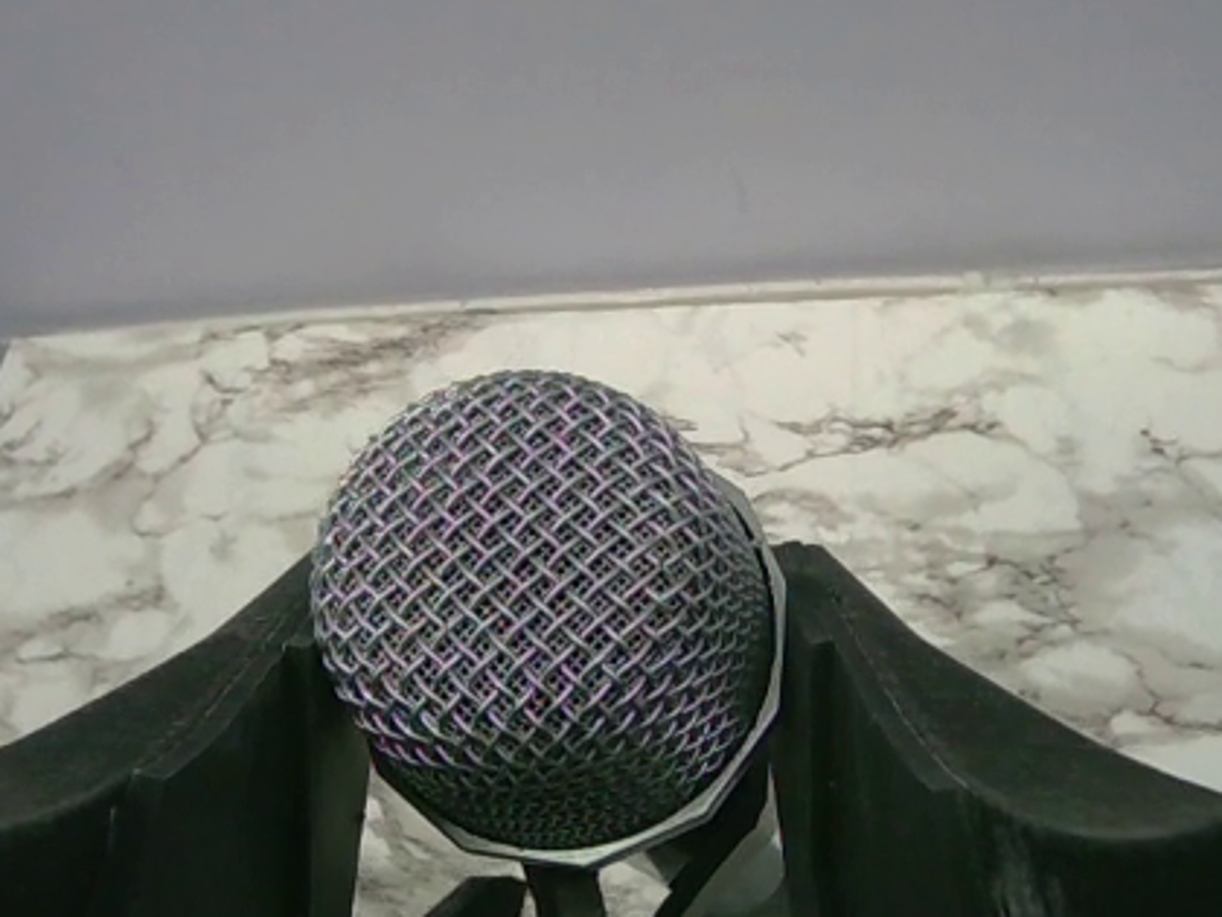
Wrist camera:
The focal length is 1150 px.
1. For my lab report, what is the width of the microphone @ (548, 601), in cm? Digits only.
4.9
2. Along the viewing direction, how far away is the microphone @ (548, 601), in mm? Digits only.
112
